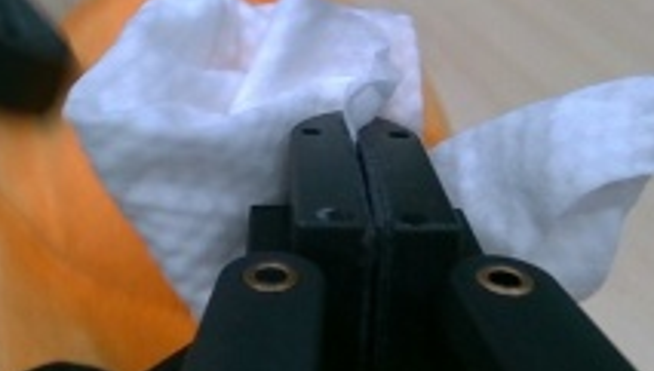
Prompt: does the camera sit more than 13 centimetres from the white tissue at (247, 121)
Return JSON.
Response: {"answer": false}

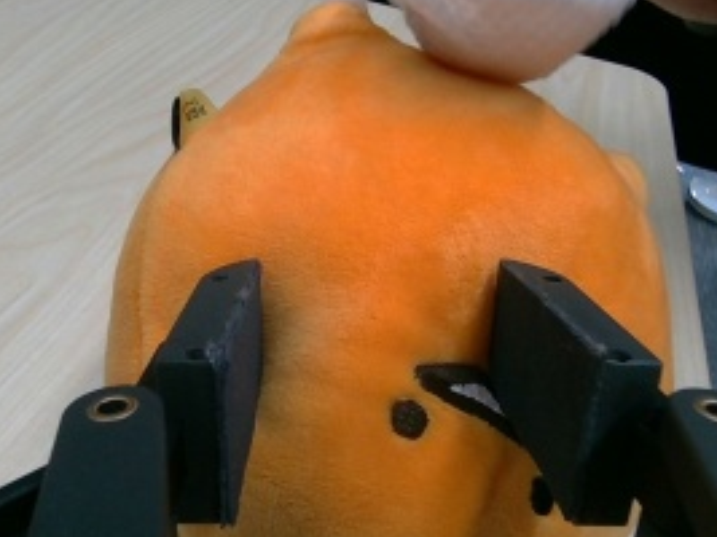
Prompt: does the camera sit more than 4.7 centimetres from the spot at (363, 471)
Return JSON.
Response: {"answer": true}

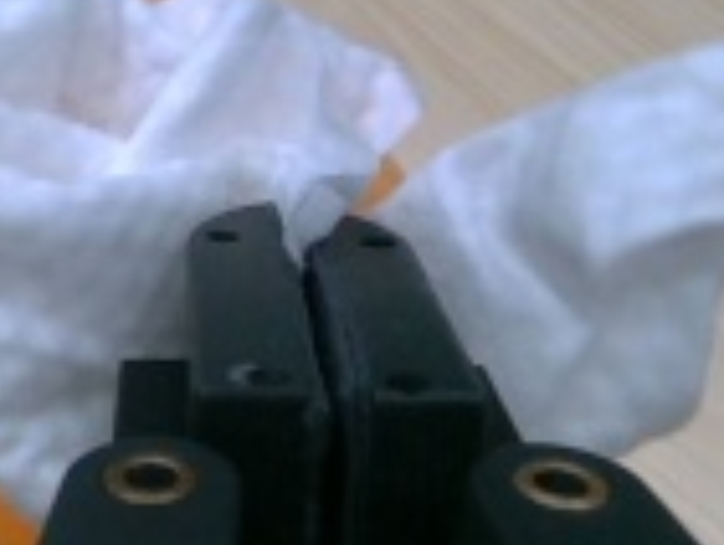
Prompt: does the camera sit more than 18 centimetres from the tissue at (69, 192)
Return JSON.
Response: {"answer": false}

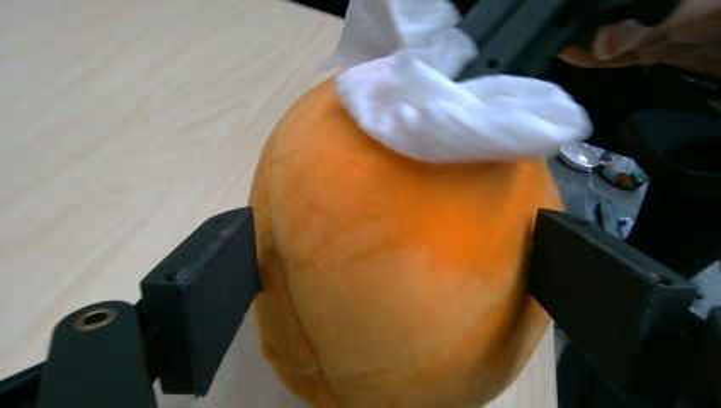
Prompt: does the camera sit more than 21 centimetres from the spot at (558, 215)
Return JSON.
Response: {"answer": false}

